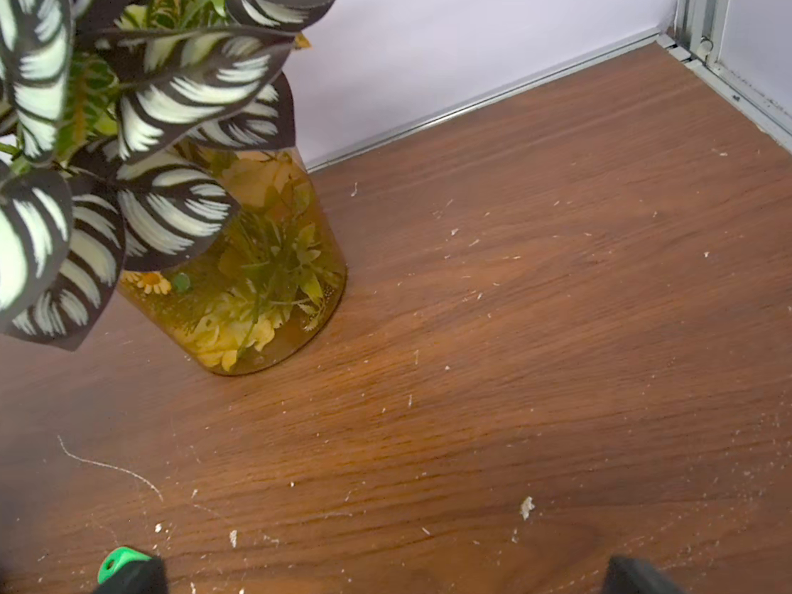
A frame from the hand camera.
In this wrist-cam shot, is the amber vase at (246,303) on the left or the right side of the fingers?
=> Left!
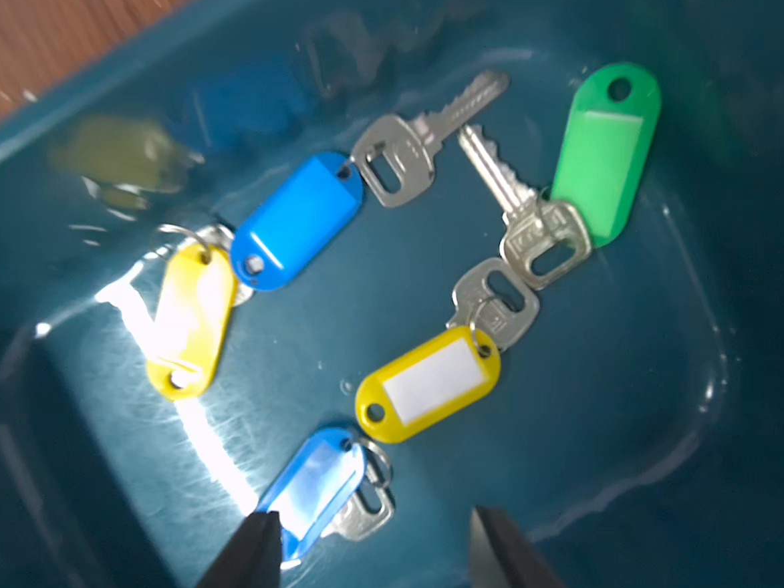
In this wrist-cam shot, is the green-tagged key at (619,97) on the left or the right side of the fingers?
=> Right!
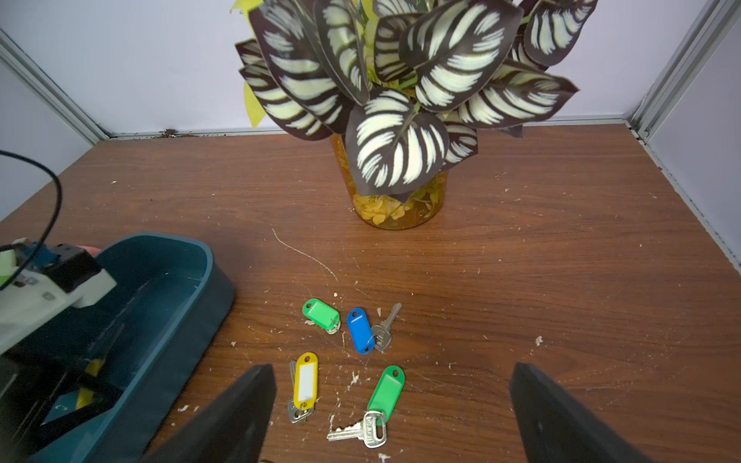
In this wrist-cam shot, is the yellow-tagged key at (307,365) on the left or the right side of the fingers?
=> Left!
